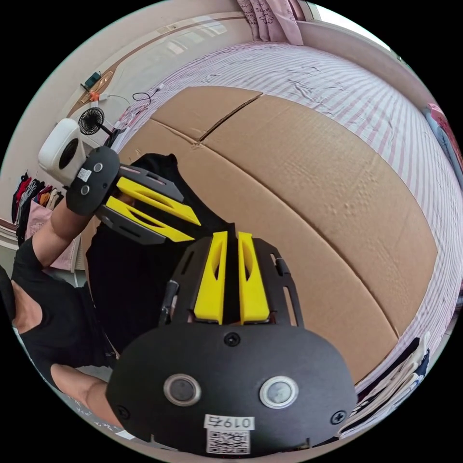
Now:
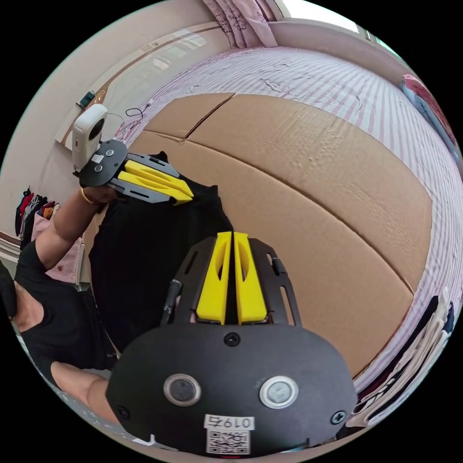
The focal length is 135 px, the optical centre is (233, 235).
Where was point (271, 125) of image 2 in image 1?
[307, 149]
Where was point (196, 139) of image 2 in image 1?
[214, 146]
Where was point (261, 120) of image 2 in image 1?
[296, 139]
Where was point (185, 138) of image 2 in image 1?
[200, 140]
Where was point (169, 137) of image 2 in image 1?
[180, 135]
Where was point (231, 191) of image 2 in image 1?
[256, 230]
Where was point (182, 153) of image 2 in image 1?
[196, 161]
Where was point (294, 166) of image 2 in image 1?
[328, 211]
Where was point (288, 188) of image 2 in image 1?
[319, 239]
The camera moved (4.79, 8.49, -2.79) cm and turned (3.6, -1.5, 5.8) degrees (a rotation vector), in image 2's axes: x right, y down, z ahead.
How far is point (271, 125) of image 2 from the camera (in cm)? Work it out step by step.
Same point in image 1: (307, 149)
Lens distortion: too large to triangulate
Estimated depth ≈ 25.3 cm
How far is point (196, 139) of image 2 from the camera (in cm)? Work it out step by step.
Same point in image 1: (214, 146)
Lens distortion: too large to triangulate
Estimated depth ≈ 32.5 cm
